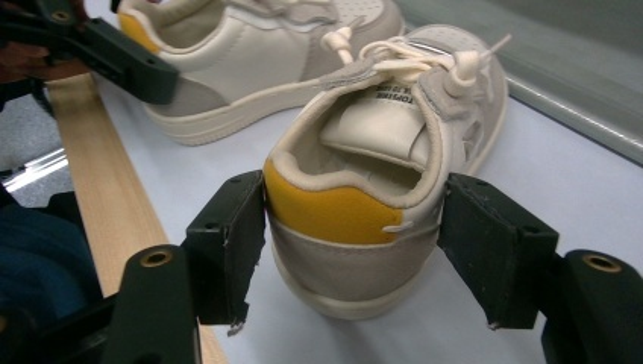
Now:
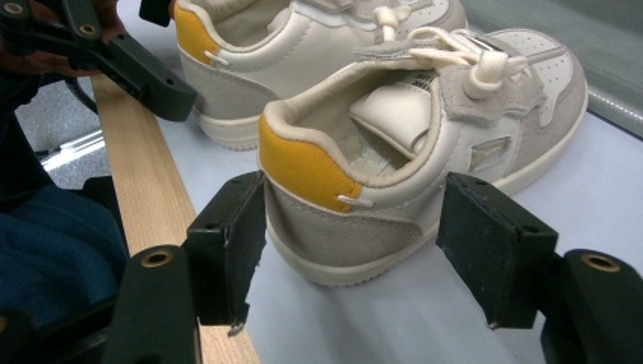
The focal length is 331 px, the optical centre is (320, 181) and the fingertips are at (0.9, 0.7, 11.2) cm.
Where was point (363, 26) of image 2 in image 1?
[297, 28]
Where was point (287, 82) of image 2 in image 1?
[229, 81]
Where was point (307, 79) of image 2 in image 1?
[248, 78]
